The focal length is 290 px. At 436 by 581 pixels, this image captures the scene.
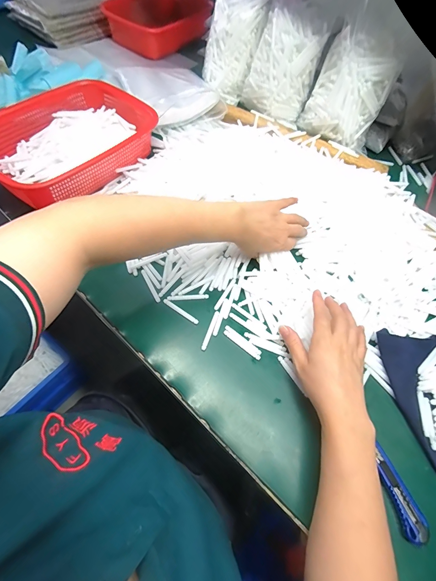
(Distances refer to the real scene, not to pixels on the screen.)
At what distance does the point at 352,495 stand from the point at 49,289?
0.322 m

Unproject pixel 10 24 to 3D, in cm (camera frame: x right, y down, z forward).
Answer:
(-56.4, -72.5, 79.8)

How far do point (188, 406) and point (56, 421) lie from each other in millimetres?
158

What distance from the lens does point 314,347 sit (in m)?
0.345

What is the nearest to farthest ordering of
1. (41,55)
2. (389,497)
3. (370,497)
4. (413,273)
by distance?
(370,497) < (389,497) < (413,273) < (41,55)

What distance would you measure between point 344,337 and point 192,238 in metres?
0.218

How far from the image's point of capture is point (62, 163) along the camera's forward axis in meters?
0.515

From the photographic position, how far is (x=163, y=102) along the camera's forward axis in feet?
1.826

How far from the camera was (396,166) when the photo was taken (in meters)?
0.615

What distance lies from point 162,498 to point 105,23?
1060 millimetres

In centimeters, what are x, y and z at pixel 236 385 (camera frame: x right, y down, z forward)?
(2.4, 12.0, 37.3)

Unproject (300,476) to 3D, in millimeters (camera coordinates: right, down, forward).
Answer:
(89, 200, 320)

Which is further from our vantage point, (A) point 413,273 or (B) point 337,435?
(A) point 413,273

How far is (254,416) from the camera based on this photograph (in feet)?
1.169

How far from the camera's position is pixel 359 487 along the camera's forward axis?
10.93 inches

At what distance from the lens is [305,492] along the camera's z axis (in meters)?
0.310

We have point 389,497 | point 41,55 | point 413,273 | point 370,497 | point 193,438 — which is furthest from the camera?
point 41,55

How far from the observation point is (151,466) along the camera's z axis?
26.2cm

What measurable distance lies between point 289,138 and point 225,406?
1.755ft

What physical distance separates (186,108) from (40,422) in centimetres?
60.2

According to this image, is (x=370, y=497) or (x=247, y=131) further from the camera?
(x=247, y=131)

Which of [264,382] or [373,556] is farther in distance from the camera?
[264,382]

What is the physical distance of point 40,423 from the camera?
8.45 inches
